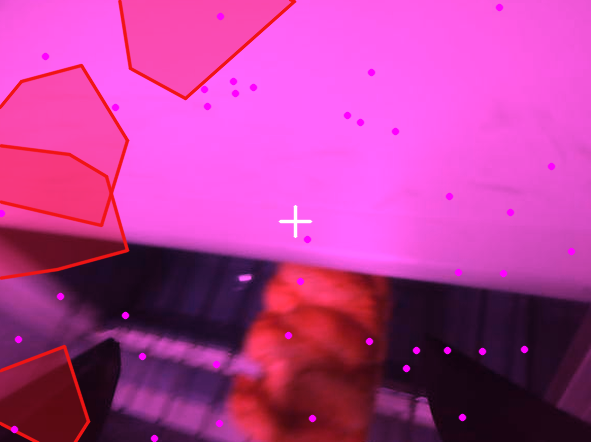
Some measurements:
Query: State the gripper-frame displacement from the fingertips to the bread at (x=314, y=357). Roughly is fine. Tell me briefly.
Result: 16 mm to the right, 31 mm down and 42 mm forward in the hand's frame.
